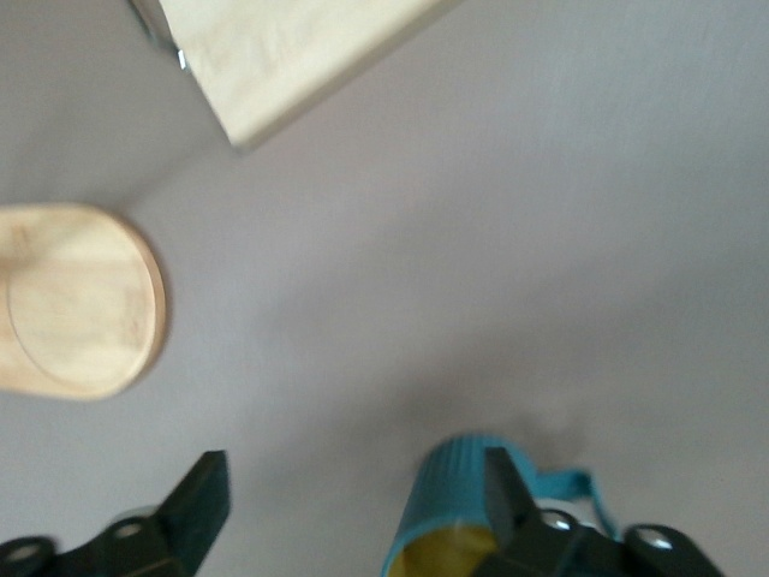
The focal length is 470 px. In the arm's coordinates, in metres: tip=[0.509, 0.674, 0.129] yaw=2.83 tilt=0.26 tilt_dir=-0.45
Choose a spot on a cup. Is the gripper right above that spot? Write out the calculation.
Cup: at (451, 505)
Spot straight below the gripper: (421, 370)
Error right in the picture ≈ 0.028 m
Error up in the picture ≈ -0.038 m
Picture right, in the arm's axes = (cos(yaw), sin(yaw)) = (cos(2.83), sin(2.83)) = (-0.952, 0.307)
Picture up, in the arm's axes = (-sin(yaw), cos(yaw)) = (-0.307, -0.952)
Move = error right × picture right + error up × picture up = 0.028 × (-0.952, 0.307) + (-0.038) × (-0.307, -0.952) = (-0.015, 0.045) m
Target = tip + move = (0.509, 0.674) + (-0.015, 0.045) = (0.494, 0.719) m
Distance to move = √((-0.015)² + 0.045²) = 0.047 m
Lined up (within 0.02 m)? 0.047 ≥ 0.02, so no
